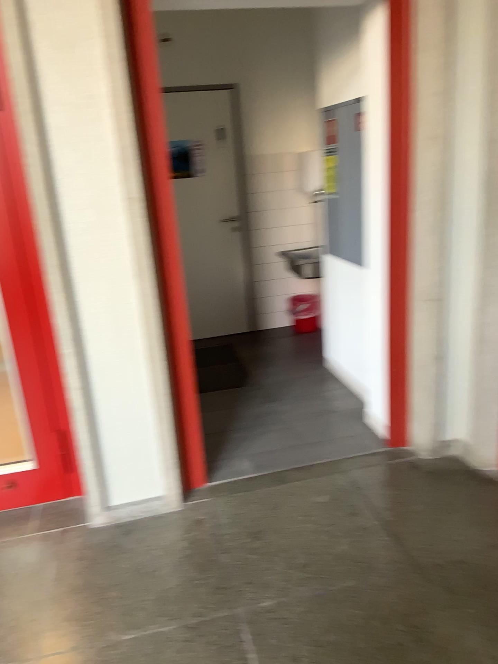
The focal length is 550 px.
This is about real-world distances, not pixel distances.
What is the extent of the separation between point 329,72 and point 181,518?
9.03 ft

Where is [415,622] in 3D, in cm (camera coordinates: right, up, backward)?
(54, -95, -179)

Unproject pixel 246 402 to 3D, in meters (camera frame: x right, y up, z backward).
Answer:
(-0.02, -0.46, -3.52)

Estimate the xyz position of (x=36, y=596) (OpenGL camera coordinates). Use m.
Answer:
(-0.79, -0.99, -2.04)

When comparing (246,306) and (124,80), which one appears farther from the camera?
(246,306)

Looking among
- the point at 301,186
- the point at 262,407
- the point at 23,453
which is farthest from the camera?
the point at 301,186

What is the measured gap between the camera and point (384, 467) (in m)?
2.69

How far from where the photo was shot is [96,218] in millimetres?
2121

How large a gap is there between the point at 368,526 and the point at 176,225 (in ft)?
9.49

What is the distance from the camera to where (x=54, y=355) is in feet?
8.02

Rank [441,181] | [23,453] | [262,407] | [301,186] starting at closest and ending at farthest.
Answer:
[441,181]
[23,453]
[262,407]
[301,186]

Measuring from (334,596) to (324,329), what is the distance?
2425 millimetres

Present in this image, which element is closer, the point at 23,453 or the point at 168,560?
the point at 168,560

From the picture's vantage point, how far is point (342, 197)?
3.47 m

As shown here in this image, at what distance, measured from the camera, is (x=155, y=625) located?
1.87 meters

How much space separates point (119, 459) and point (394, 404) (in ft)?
4.51

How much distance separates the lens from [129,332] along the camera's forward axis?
7.46 ft

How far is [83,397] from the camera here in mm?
2287

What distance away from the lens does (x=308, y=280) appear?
4871mm

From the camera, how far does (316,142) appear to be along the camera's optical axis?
4484mm

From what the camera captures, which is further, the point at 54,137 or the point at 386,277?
the point at 386,277

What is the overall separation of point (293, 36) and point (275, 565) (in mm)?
3949

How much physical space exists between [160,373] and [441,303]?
1314 millimetres
